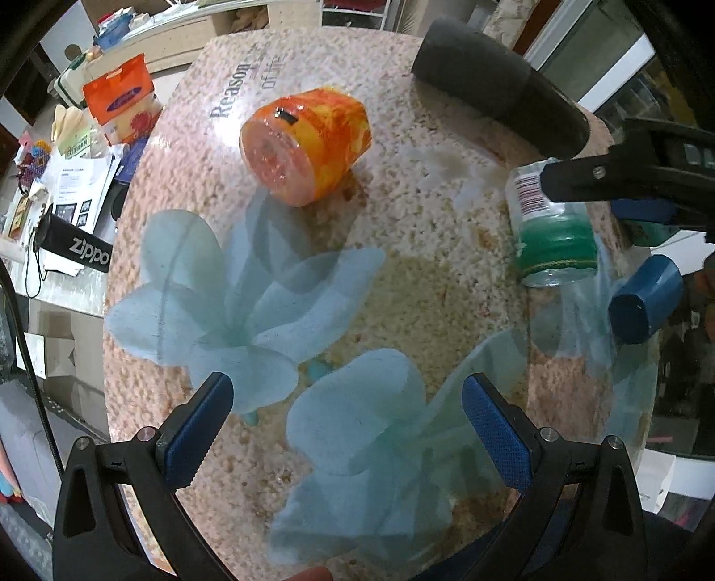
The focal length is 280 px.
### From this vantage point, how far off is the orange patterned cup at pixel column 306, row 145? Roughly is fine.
Roughly 113 millimetres

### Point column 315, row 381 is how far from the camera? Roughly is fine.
Roughly 157 millimetres

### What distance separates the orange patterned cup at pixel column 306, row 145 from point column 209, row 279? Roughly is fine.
Roughly 103 millimetres

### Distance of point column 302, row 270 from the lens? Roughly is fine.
Roughly 166 millimetres

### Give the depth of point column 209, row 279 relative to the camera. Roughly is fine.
Roughly 159 millimetres

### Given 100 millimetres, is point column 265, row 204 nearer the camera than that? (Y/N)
N

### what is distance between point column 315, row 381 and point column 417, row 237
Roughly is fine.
Roughly 112 millimetres

